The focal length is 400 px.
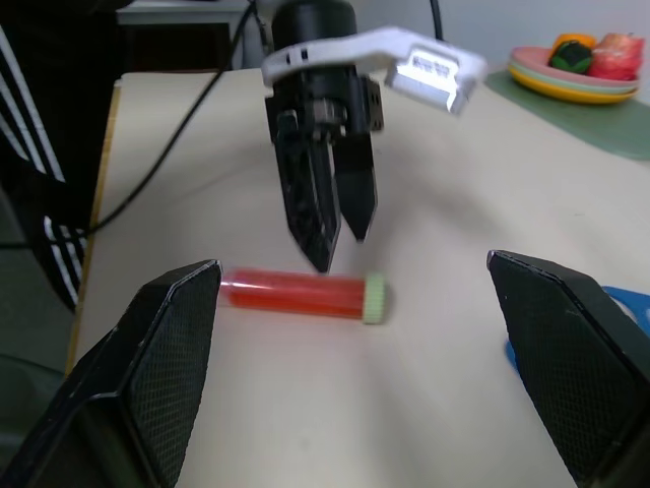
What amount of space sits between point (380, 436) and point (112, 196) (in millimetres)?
308

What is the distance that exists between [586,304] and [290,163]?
166 mm

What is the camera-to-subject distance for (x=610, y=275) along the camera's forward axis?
317mm

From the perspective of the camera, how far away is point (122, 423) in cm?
5.6

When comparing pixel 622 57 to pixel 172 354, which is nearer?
pixel 172 354

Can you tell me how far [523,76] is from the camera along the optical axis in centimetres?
62.9

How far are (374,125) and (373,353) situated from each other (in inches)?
5.44

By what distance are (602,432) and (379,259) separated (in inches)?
9.88

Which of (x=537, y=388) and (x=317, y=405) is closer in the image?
(x=537, y=388)

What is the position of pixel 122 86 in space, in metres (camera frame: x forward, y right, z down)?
(0.700, -0.341, -0.279)

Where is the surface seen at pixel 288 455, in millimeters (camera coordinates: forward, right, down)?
(207, -14, 109)

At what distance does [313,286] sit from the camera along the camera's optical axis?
0.848ft

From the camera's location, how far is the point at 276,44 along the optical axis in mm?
221

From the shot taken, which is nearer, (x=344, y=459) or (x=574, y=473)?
(x=574, y=473)

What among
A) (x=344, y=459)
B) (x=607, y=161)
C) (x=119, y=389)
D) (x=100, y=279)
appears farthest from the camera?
(x=607, y=161)

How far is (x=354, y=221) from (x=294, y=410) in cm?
12.7

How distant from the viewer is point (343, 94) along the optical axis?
20.2 centimetres

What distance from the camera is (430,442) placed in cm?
21.3

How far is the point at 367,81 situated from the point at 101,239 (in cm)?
24.8

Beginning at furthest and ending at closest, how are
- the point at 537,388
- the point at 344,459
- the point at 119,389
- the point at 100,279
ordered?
1. the point at 100,279
2. the point at 344,459
3. the point at 537,388
4. the point at 119,389

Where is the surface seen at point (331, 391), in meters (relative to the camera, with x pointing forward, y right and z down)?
(0.233, 0.009, 0.085)

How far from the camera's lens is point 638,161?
0.484 meters

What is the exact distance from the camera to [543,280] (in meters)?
0.077
